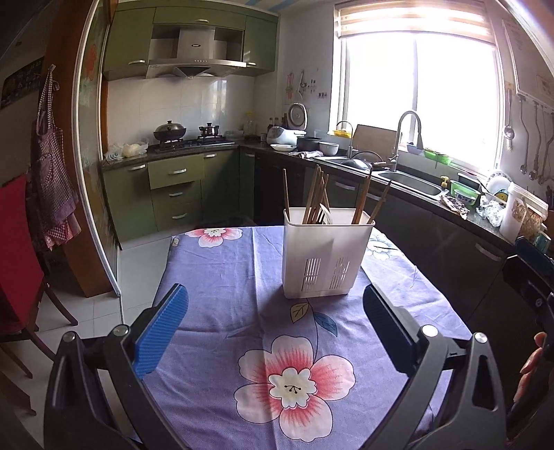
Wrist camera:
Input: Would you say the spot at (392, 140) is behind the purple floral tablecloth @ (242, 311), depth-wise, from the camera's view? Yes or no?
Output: yes
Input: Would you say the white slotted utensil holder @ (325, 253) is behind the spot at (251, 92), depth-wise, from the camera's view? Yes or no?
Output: no
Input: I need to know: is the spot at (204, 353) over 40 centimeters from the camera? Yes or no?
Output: no
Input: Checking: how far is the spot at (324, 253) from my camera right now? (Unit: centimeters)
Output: 33.3 centimeters
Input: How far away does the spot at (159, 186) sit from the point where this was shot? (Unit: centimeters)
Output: 153.0 centimeters
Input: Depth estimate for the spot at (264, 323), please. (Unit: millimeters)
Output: 331 millimeters
